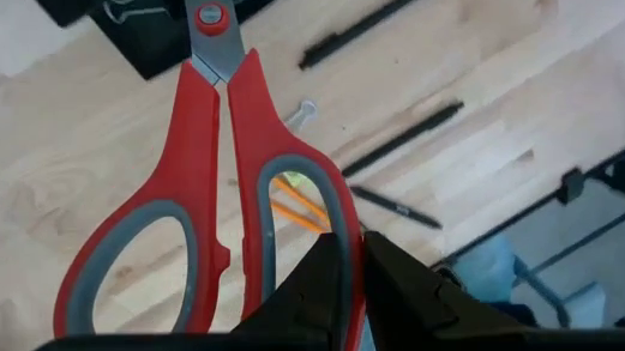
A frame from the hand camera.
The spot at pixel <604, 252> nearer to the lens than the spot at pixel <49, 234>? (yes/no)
No
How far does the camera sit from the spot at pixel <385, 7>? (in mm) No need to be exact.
316 mm
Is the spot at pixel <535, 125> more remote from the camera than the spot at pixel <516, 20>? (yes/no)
Yes
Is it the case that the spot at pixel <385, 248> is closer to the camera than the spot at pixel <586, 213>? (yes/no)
Yes
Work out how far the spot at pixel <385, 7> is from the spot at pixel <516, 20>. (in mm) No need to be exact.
142 mm
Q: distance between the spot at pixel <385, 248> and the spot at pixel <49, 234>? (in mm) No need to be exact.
321 mm
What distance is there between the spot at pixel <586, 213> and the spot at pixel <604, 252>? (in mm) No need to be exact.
444 mm
